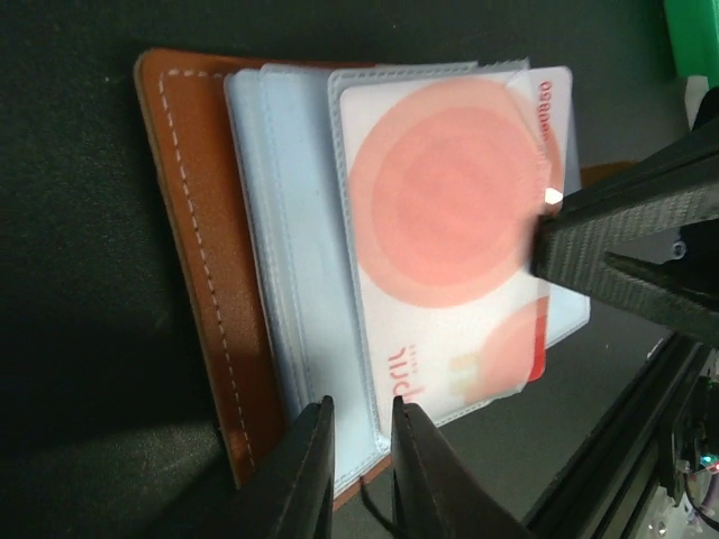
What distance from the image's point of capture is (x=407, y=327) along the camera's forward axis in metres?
0.102

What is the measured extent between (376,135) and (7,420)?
0.260ft

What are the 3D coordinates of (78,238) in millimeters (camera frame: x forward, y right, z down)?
(73, -47, -6)

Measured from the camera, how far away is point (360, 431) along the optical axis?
0.339 ft

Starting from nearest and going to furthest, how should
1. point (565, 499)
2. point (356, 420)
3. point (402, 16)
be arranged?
point (356, 420) → point (402, 16) → point (565, 499)

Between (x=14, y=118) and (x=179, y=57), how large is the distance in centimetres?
2.9

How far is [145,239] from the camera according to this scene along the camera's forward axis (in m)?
0.081

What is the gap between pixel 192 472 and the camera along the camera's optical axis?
87mm

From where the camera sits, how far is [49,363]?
7.1 cm

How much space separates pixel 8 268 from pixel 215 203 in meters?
0.034

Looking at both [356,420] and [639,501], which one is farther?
[639,501]

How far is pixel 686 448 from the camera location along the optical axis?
35.3 centimetres

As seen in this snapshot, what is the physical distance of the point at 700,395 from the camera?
1.230 ft

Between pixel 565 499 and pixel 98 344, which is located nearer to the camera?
pixel 98 344

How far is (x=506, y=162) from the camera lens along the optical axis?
4.01 inches

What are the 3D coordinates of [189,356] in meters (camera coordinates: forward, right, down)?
(0.086, -0.034, 0.017)

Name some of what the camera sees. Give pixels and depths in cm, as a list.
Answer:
- white credit card [449, 224]: 10.1 cm

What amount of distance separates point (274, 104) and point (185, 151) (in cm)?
1.9
